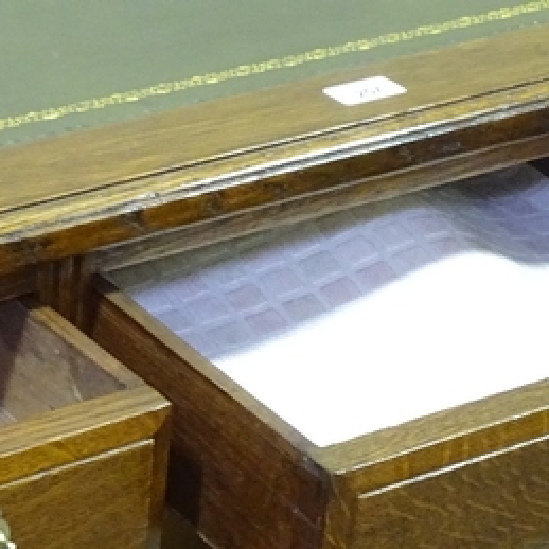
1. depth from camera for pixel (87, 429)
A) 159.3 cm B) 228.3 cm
A
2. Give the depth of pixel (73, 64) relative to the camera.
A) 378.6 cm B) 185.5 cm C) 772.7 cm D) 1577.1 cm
B
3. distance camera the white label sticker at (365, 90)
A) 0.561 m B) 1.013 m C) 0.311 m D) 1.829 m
D
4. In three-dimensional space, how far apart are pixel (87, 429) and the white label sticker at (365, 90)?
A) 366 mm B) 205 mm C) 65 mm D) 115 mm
A
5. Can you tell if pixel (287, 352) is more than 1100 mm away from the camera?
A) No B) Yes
B
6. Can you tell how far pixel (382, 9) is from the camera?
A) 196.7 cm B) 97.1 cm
A
